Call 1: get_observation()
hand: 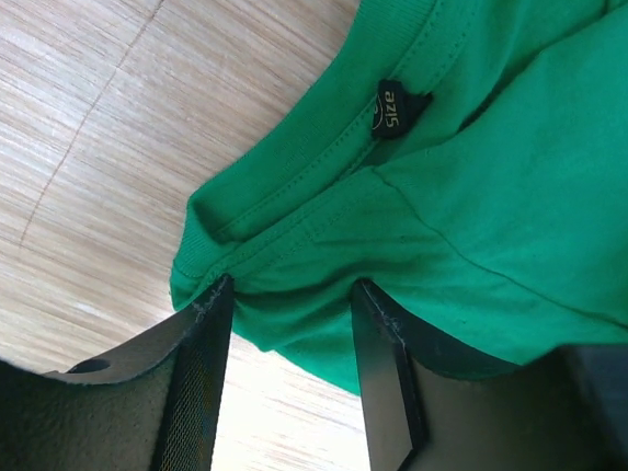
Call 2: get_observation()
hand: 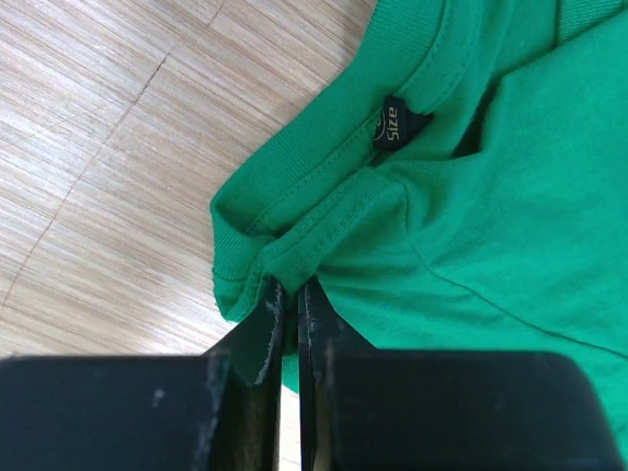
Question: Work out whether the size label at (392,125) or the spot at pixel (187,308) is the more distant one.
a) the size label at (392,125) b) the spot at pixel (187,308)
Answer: b

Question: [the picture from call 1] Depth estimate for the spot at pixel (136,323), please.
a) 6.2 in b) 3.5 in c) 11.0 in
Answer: a

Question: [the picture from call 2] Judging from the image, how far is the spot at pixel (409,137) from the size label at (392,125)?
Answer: 0.3 in.

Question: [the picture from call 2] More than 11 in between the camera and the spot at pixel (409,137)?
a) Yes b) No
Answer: b

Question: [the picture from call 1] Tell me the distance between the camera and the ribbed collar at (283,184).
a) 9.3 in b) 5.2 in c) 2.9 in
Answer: b

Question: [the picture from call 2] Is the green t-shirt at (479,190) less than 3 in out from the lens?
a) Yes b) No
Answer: b

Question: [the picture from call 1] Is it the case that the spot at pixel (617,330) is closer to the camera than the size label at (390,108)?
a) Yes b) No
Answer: b

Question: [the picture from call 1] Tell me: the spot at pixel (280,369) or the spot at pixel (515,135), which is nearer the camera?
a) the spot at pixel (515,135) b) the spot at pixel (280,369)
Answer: a

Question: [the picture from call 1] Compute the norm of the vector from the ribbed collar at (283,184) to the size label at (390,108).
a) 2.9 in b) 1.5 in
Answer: b

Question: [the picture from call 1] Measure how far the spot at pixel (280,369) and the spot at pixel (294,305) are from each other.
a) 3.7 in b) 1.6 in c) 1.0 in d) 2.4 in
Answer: b

